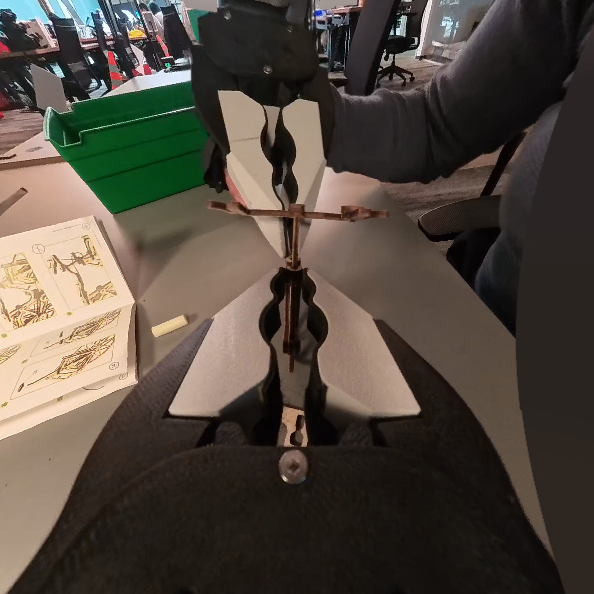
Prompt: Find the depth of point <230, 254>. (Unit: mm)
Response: 284 mm

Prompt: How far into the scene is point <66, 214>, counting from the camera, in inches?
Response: 14.8 in

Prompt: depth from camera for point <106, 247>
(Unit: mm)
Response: 234 mm

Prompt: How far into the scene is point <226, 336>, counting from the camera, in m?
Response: 0.088 m

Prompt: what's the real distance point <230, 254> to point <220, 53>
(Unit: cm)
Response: 17.0 cm

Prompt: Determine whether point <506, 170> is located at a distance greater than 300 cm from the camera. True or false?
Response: false

